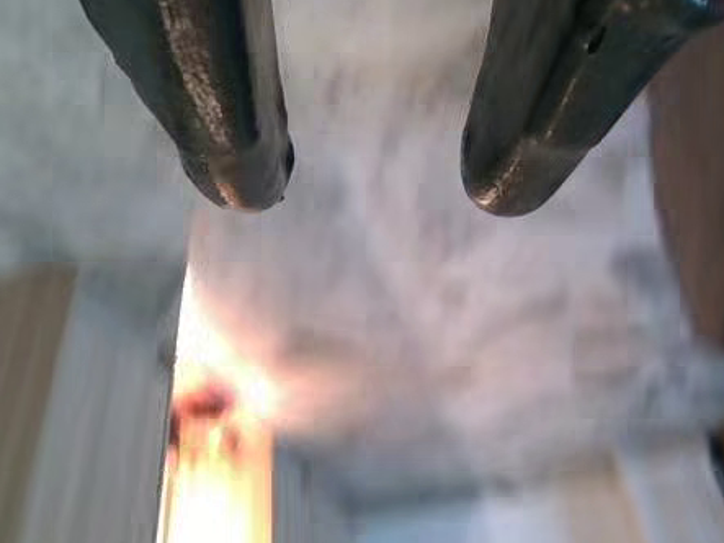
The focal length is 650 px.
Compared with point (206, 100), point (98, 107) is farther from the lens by 94.4 cm.
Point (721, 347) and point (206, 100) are 96.2 cm apart.
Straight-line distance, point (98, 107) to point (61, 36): 13.3 cm.
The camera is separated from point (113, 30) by 6.2 cm.
